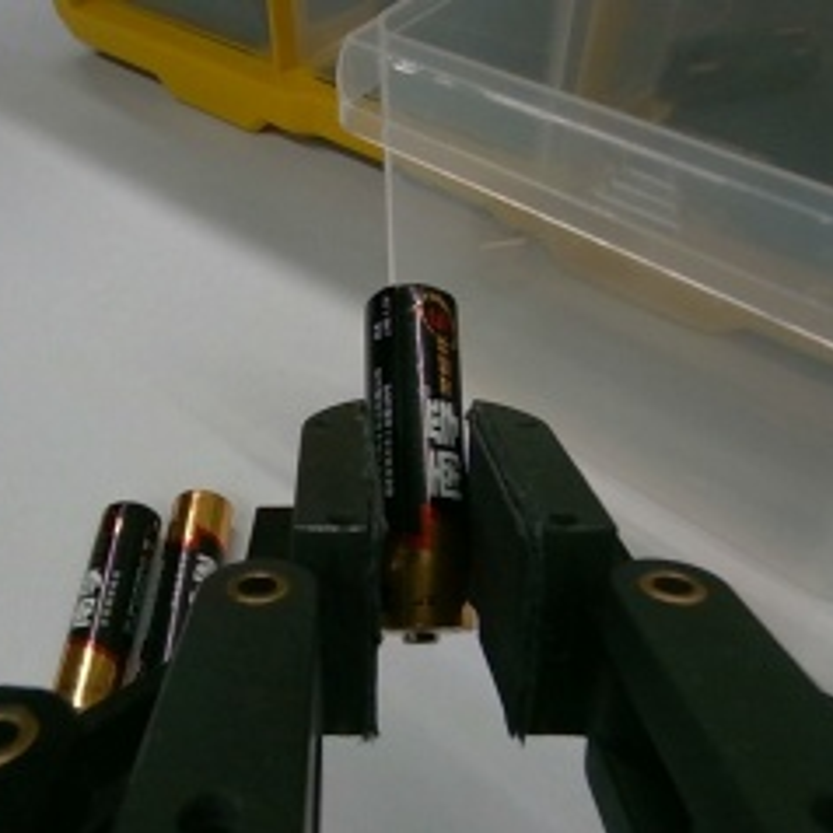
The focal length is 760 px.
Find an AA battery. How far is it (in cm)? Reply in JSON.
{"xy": [99, 642], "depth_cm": 15.9}
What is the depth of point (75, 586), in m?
0.178
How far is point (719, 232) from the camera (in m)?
0.101
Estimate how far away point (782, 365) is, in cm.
21.1
